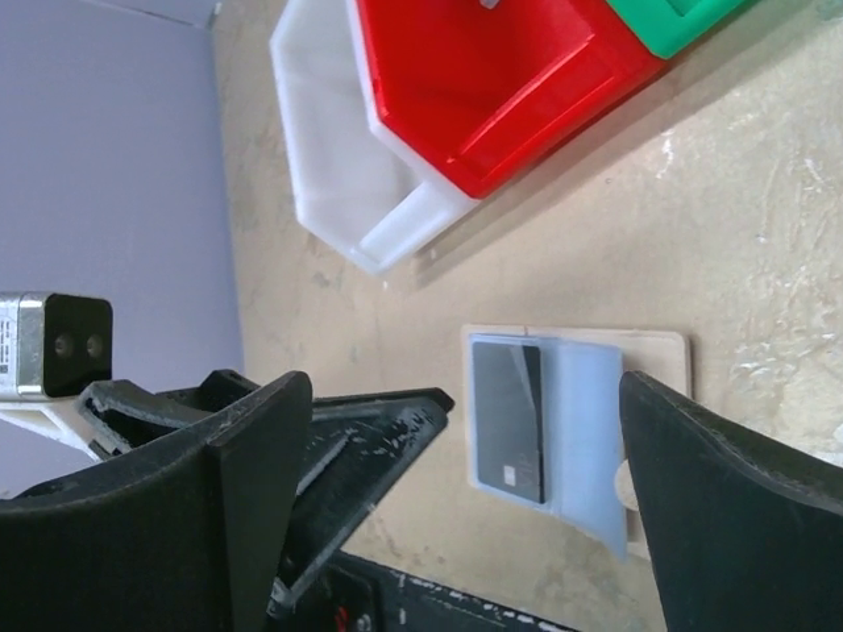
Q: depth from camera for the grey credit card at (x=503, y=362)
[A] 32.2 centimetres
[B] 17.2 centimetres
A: [A] 32.2 centimetres
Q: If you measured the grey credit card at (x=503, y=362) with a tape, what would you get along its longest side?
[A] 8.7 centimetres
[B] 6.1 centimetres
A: [A] 8.7 centimetres
